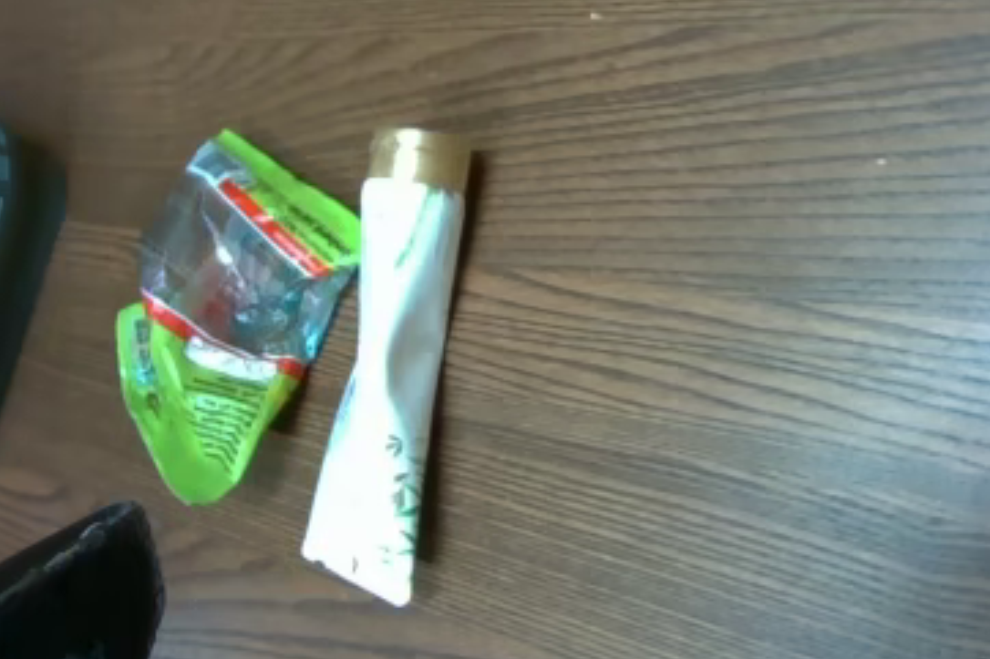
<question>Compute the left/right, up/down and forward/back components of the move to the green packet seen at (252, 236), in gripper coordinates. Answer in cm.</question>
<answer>17.4 to the left; 12.4 down; 34.5 forward</answer>
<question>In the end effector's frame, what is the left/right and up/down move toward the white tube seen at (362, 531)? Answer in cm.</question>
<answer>10.2 to the left; 22.1 down</answer>
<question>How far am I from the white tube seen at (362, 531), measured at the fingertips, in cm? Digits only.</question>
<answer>33.8</answer>
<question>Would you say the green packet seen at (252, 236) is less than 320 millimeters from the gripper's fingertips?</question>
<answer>no</answer>
